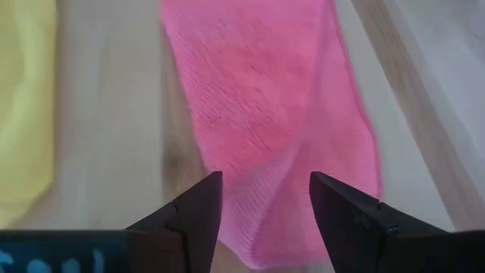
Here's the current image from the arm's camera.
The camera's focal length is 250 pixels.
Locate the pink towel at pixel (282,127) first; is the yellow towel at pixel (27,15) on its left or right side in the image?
Left

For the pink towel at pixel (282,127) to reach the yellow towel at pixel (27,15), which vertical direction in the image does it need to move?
Up

